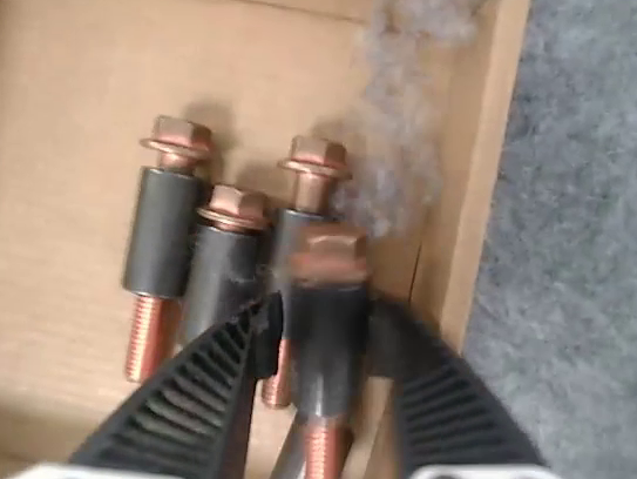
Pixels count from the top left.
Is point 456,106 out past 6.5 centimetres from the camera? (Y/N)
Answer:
Y
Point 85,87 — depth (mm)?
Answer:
I'd estimate 169 millimetres.
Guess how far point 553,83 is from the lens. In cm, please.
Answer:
Roughly 15.2 centimetres from the viewpoint.
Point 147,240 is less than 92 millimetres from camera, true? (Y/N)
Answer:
N
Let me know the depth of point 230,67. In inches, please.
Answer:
Looks like 6.4 inches.
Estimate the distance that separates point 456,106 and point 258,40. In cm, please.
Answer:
Estimated: 6.6 centimetres.
